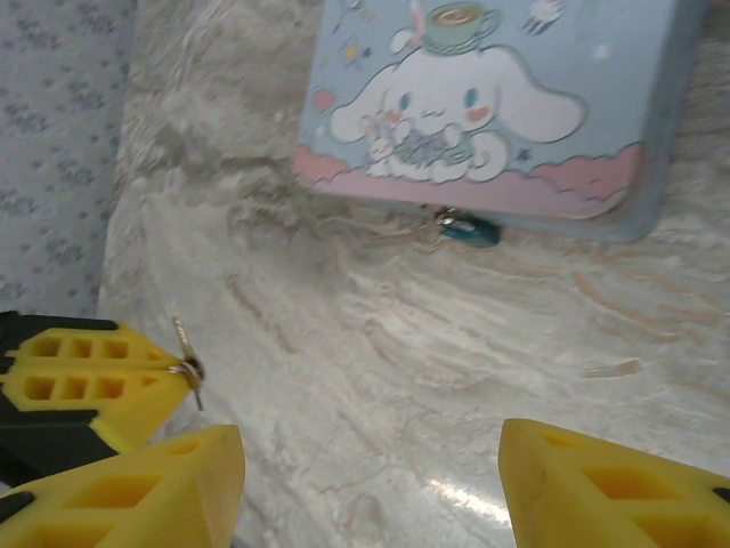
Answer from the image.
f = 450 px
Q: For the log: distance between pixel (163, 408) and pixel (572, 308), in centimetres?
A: 20 cm or so.
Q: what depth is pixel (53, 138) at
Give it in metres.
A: About 0.62 m.
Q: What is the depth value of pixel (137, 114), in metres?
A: It's roughly 0.59 m from the lens.
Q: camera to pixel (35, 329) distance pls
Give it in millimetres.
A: Close to 192 mm.
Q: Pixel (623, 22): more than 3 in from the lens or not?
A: yep
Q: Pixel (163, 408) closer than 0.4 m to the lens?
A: yep
